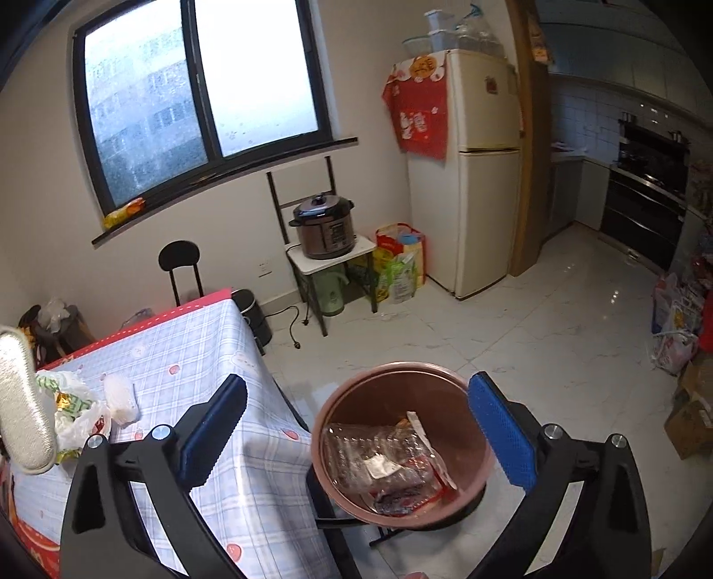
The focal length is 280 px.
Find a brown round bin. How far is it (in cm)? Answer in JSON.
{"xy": [377, 397], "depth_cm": 44.5}
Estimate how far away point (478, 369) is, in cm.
117.5
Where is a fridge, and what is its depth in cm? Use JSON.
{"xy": [464, 197], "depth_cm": 119.0}
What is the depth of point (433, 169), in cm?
129.2
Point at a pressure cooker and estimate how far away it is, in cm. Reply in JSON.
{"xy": [323, 220], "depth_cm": 116.2}
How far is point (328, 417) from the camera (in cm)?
37.8
